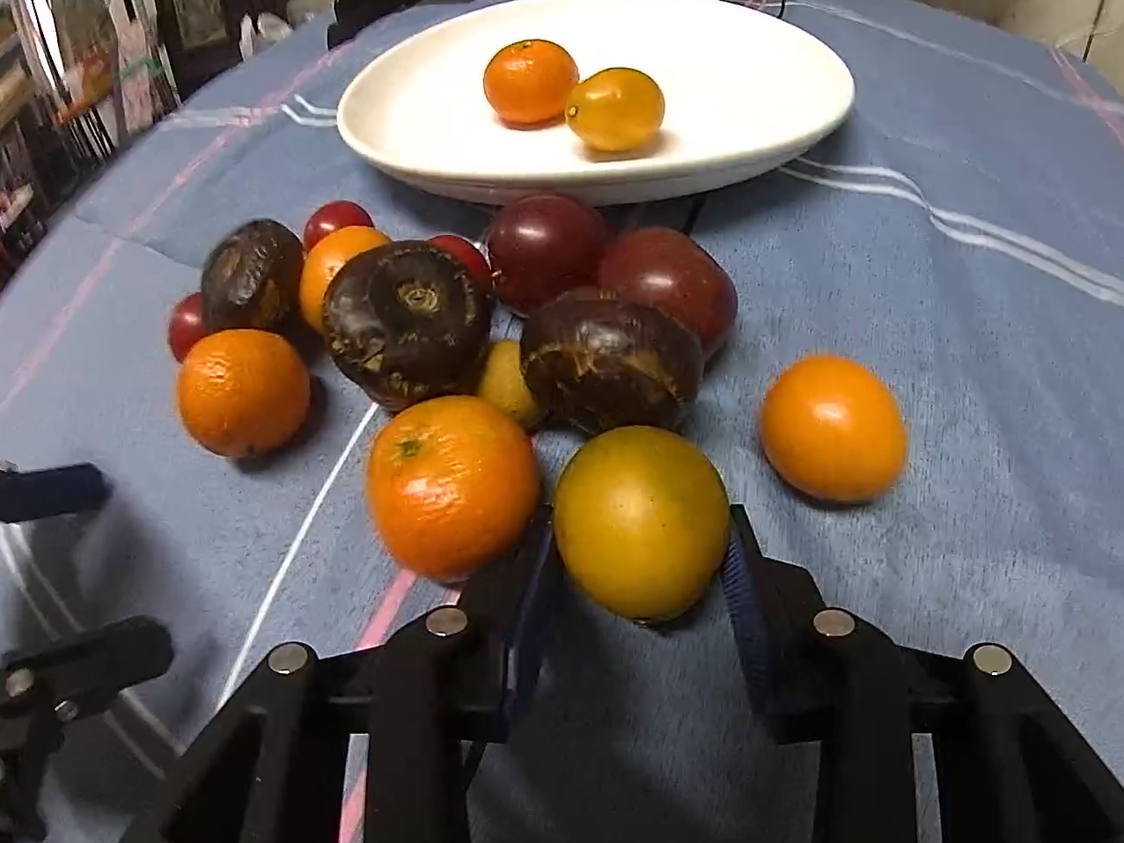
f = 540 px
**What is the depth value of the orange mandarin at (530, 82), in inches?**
8.3 inches.

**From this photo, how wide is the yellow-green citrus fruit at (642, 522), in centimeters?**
3.8 centimeters.

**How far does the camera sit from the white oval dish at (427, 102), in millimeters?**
256 millimeters.

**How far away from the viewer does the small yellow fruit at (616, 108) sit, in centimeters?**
19.0 centimeters.

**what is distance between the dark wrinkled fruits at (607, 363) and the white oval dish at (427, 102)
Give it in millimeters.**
240 millimeters.

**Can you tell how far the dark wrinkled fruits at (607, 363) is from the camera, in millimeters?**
110 millimeters.

